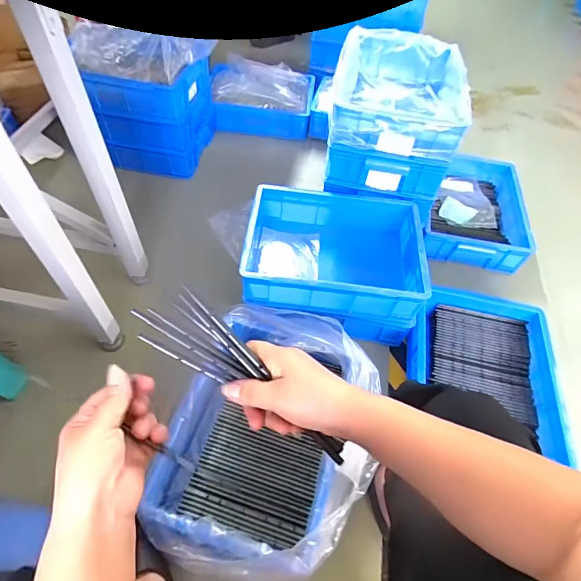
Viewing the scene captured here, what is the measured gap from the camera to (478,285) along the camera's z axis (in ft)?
4.678

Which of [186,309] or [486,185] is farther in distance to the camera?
[486,185]

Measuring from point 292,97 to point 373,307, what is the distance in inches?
39.98

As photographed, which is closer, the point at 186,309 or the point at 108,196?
the point at 186,309

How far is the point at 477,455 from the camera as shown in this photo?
1.036ft

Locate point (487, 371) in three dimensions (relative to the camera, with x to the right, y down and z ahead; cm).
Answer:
(47.1, 19.4, 93.2)

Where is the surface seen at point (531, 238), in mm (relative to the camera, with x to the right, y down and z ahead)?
(742, -159, 1204)

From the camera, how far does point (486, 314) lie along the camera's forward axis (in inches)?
40.18

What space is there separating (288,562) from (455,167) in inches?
57.69

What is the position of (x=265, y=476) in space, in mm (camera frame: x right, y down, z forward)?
(-47, 355, 749)

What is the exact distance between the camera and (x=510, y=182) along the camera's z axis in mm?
1377

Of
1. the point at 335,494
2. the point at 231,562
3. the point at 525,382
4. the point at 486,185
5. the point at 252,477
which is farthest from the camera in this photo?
the point at 486,185

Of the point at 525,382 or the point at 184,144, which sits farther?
the point at 184,144

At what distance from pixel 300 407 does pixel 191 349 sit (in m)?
0.113

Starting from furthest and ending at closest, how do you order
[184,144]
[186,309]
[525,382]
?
[184,144]
[525,382]
[186,309]

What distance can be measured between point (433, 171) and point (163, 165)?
0.791 m

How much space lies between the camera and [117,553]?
0.946 ft

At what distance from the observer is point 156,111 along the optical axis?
3.714 ft

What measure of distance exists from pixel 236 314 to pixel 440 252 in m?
0.679

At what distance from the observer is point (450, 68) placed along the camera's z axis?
1.129m

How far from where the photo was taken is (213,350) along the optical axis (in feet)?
1.203

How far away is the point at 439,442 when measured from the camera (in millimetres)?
326

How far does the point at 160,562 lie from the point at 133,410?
491 mm
